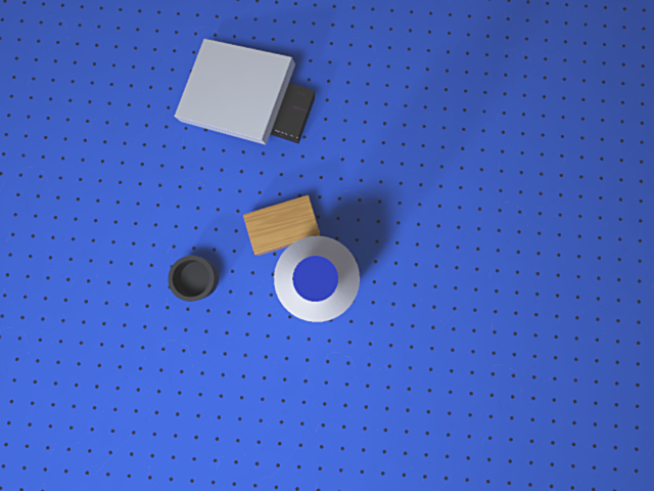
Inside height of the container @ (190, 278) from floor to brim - 0.7 in
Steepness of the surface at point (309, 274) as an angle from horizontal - 0 deg
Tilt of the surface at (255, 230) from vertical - 90 deg
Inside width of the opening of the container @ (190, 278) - 1.3 in
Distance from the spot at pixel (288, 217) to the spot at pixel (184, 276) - 4.6 in
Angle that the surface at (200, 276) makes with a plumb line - 90 deg
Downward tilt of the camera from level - 86 deg
